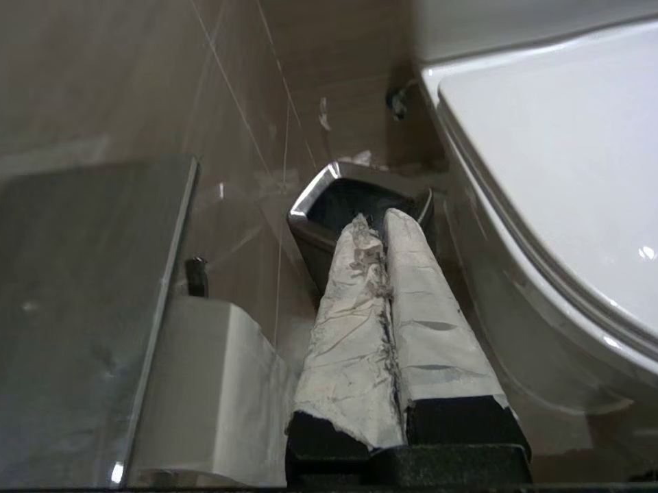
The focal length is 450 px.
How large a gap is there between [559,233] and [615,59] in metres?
0.33

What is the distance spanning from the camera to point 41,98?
0.27 m

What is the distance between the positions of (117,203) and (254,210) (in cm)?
43.8

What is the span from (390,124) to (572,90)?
610 millimetres

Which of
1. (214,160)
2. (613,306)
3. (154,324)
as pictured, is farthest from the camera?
(214,160)

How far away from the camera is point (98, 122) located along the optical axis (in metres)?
0.32

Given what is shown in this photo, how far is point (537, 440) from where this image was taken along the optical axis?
2.380ft

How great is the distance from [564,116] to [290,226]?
17.35 inches

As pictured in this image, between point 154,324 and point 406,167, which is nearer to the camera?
point 154,324

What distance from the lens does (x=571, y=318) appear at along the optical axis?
0.43 meters

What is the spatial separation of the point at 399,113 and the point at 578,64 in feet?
1.57

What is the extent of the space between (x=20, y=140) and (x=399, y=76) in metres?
0.94

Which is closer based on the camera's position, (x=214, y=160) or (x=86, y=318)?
(x=86, y=318)

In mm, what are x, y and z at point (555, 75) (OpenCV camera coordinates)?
(314, -236, 602)

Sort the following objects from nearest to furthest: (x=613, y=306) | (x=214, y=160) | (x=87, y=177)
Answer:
(x=87, y=177), (x=613, y=306), (x=214, y=160)

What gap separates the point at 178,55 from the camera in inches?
19.13

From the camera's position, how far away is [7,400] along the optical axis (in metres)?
0.17

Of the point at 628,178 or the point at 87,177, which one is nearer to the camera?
the point at 87,177

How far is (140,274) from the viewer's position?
0.19m

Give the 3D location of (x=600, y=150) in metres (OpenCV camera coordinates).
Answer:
(0.312, -0.110, 0.496)

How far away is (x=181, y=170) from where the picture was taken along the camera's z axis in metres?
0.22

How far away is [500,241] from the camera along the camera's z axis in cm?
49.8

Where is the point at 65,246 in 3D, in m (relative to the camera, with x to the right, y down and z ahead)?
(-0.120, 0.000, 0.203)
